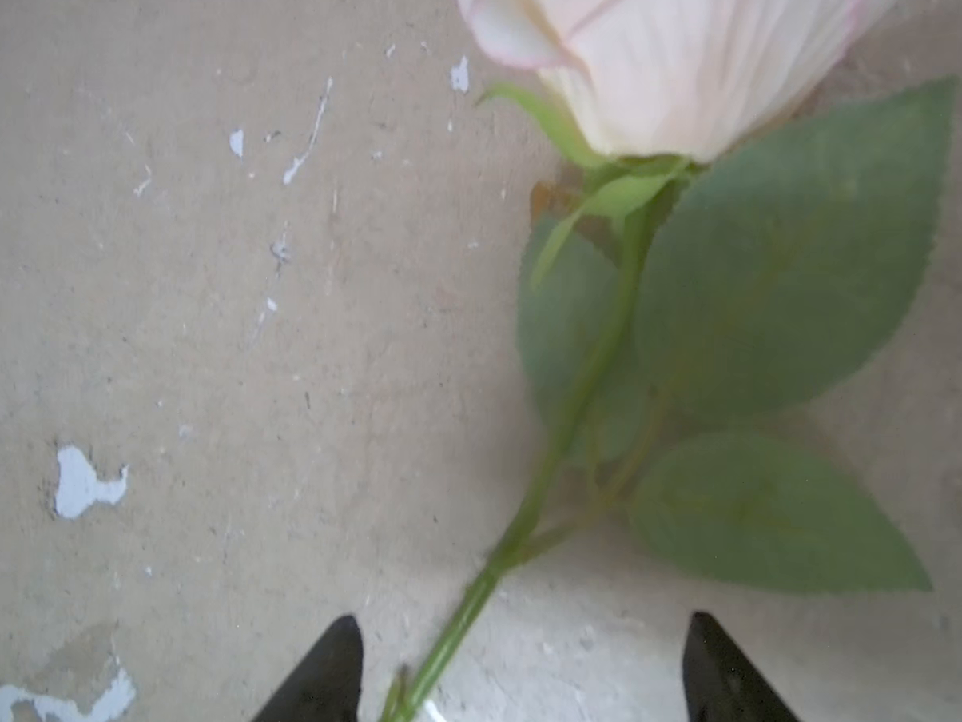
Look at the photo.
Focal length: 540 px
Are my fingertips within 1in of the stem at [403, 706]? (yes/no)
no
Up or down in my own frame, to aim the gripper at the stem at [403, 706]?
down
